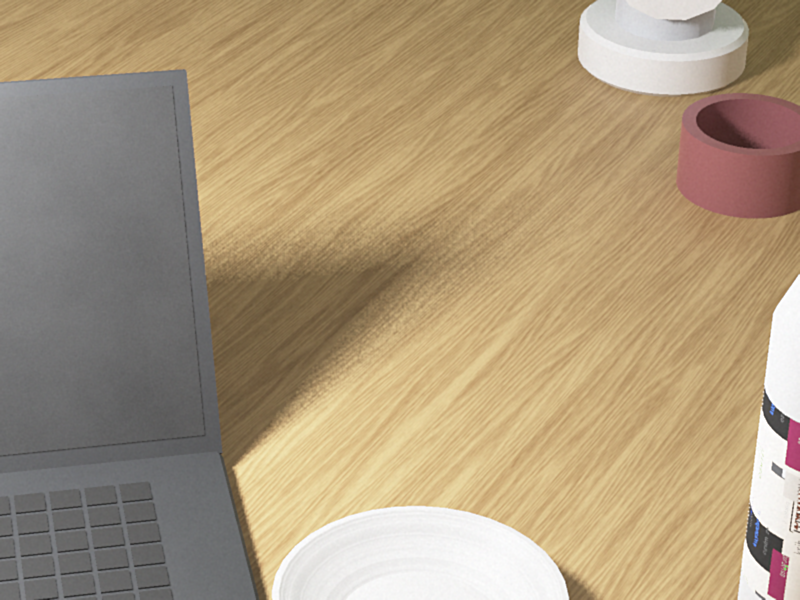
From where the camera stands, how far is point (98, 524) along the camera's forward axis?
1221mm

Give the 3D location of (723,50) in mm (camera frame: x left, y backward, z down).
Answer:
(-240, -1704, -185)

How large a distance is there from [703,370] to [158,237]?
345 mm

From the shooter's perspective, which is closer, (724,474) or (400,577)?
(400,577)

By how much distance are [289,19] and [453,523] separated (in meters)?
0.70

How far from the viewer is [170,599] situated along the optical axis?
1.17m

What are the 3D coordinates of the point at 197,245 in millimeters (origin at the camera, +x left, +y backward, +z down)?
(114, -1286, -31)

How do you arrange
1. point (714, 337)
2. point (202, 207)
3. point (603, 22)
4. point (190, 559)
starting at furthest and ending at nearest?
point (603, 22), point (202, 207), point (714, 337), point (190, 559)

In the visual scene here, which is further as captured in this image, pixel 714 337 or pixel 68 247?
pixel 714 337

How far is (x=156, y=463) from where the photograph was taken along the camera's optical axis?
1.27m

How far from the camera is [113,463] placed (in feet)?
4.17

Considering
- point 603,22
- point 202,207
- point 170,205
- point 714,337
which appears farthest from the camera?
point 603,22

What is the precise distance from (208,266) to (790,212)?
39.9 cm

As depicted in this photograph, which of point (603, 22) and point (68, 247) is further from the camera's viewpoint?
point (603, 22)

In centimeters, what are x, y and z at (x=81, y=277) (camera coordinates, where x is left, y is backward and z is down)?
(17.7, -127.3, -1.2)

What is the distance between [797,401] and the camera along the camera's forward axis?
3.510 feet

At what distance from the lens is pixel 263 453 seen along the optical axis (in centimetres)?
130.3

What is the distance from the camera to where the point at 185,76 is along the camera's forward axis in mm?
1289

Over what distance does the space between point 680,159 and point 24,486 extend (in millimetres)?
551

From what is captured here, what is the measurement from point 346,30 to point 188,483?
0.63 meters

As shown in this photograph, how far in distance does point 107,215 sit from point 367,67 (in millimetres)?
502

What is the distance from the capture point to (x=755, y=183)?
1.54 m

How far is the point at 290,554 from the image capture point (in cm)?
118.6
